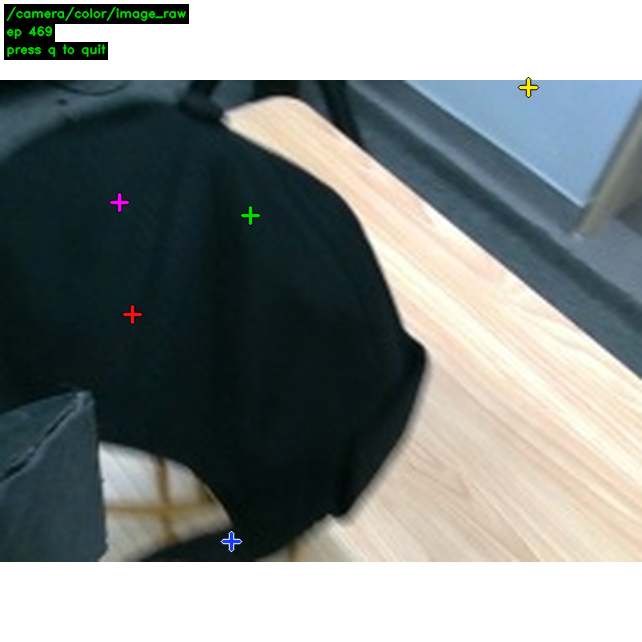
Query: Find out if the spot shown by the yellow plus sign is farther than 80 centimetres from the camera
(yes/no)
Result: yes
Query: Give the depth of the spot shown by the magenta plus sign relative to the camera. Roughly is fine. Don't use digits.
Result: twenty centimetres
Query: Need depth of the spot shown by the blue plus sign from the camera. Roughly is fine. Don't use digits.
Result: twenty-two centimetres
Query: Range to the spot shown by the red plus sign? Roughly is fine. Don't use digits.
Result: twenty centimetres
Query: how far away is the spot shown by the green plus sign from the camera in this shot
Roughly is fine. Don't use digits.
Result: twenty-one centimetres
